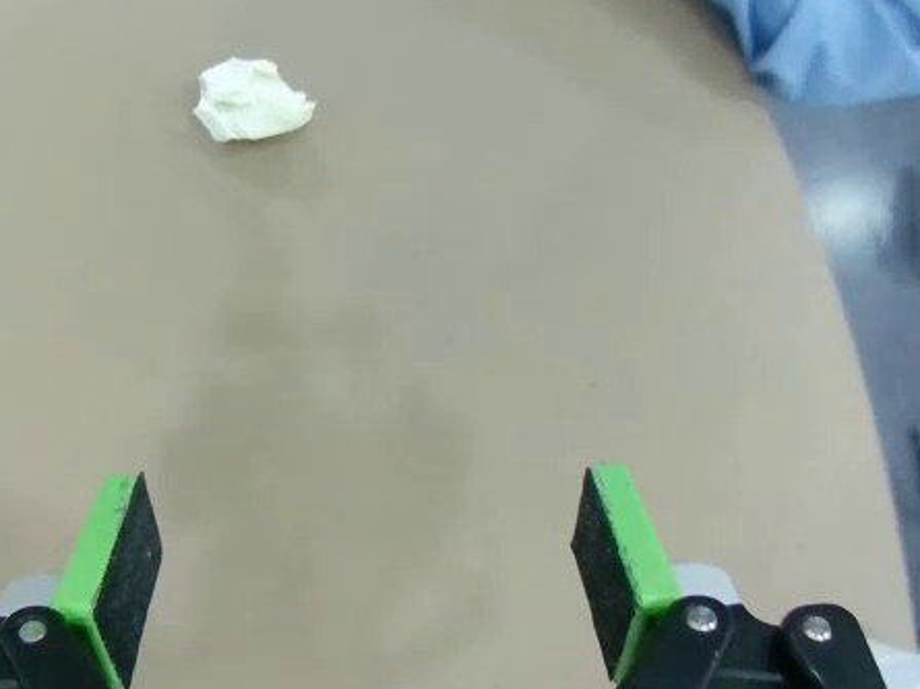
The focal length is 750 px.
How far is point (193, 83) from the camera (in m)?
0.420
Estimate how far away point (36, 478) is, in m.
0.374
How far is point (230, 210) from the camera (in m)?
0.412
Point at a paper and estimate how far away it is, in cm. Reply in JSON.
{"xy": [251, 100], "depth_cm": 41.5}
